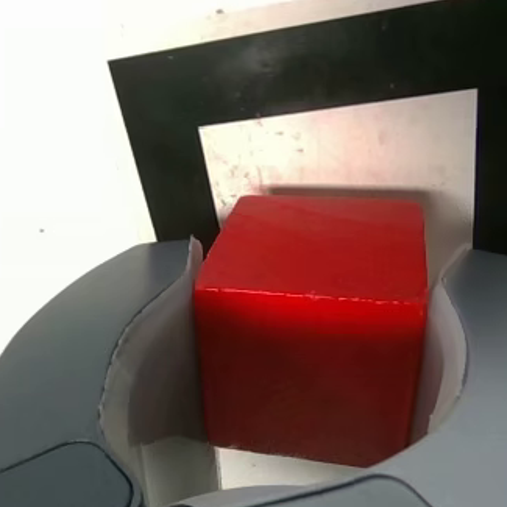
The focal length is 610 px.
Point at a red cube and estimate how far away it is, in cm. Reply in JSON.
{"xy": [314, 317], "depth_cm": 10.6}
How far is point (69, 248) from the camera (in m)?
0.174
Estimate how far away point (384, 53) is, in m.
0.126
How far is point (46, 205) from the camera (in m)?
0.167
